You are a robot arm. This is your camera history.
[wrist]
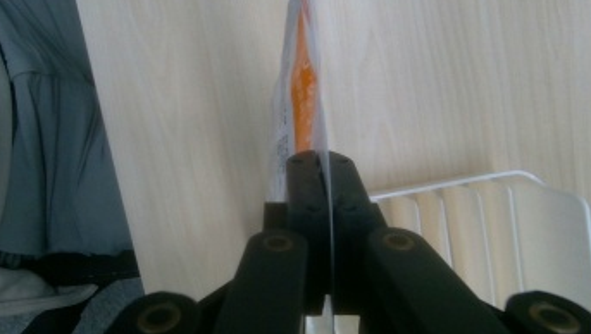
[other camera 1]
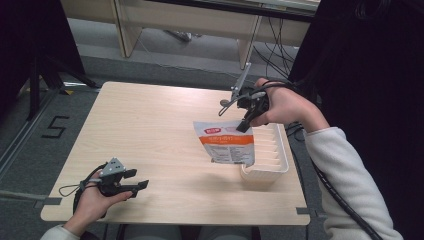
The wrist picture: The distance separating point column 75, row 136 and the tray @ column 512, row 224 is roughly 447 mm.
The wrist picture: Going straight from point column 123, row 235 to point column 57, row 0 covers 263 mm.
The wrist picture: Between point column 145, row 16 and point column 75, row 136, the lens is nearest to point column 145, row 16.
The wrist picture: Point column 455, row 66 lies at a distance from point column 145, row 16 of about 287 mm.
